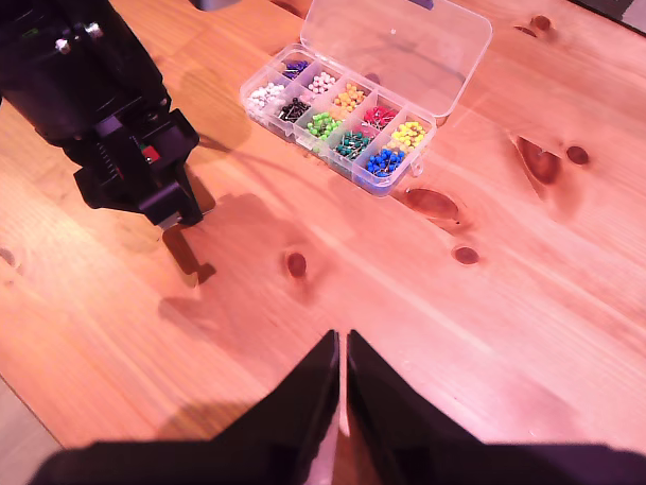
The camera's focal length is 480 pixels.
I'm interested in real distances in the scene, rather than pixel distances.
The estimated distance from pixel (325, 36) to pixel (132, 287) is 23.3 cm.
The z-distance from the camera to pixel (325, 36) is 37.1 cm.
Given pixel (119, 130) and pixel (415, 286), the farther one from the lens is pixel (415, 286).
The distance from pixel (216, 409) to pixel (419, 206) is 16.8 cm.
